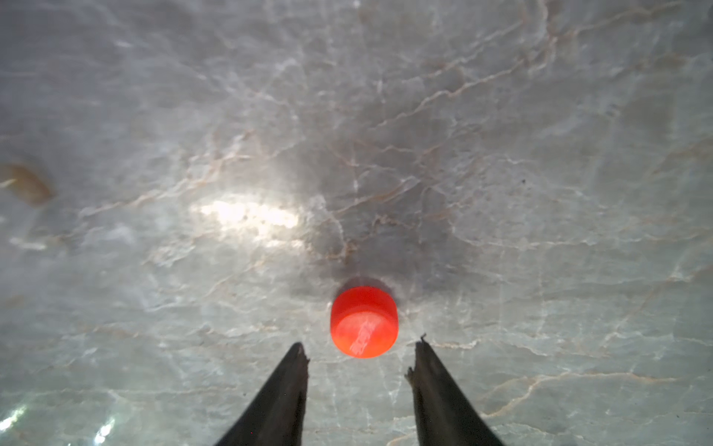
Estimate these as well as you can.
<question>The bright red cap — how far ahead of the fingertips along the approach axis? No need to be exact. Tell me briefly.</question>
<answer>I'd say 9 millimeters.</answer>
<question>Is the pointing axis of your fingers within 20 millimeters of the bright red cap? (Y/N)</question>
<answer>Y.</answer>
